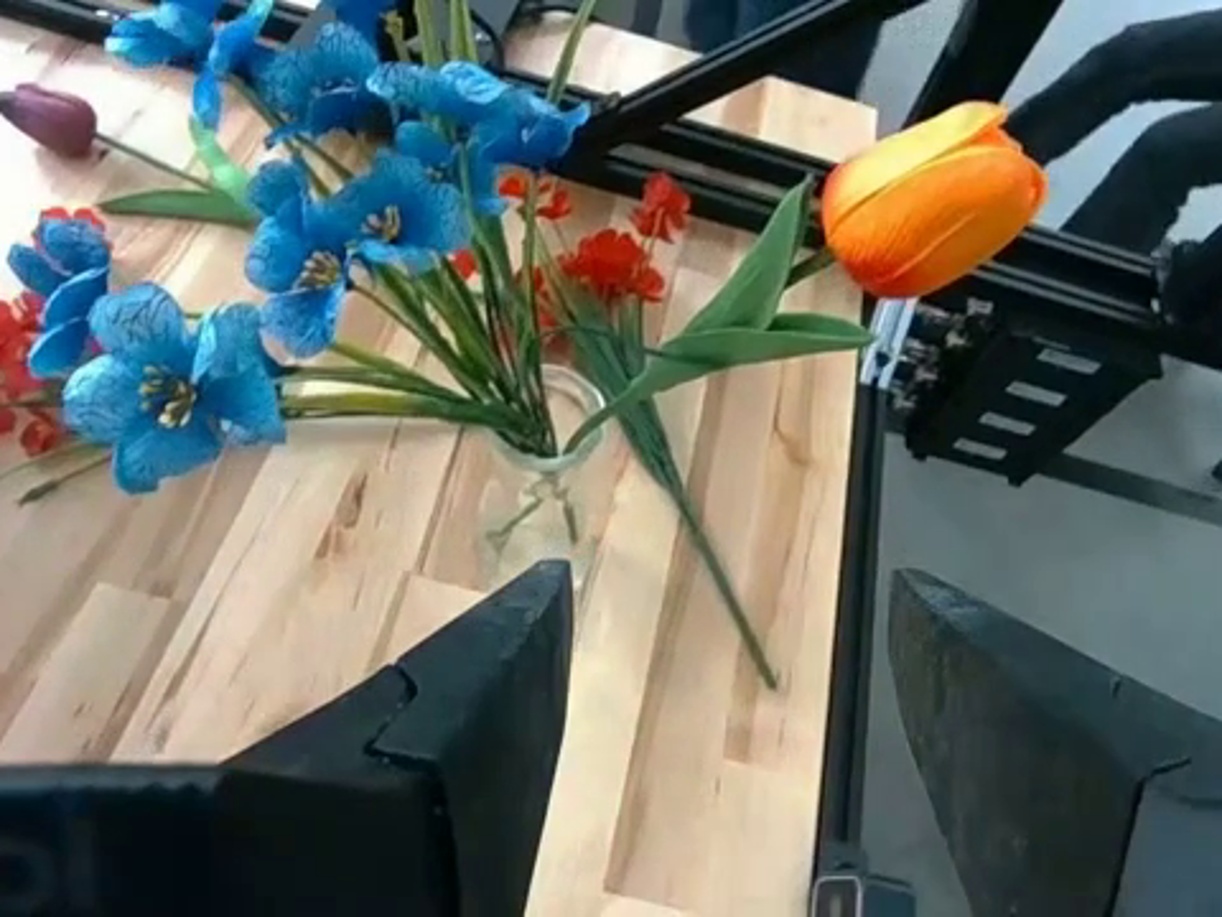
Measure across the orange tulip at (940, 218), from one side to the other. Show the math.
Physical span ~ 3.4 cm
Edges: (889, 135), (972, 270)
Span in the image = sqrt((972 - 889)**2 + (270 - 135)**2) = 158 px
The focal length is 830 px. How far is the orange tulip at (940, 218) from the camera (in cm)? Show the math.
Distance = focal length * physical span / span in the image = 830 * 3.4 / 158 = 17.9 cm
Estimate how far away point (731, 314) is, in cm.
22.8
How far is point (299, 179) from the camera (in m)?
0.199
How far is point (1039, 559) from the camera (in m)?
1.534
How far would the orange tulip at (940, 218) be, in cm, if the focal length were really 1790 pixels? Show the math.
Distance = focal length * physical span / span in the image = 1790 * 3.4 / 158 = 38.5 cm
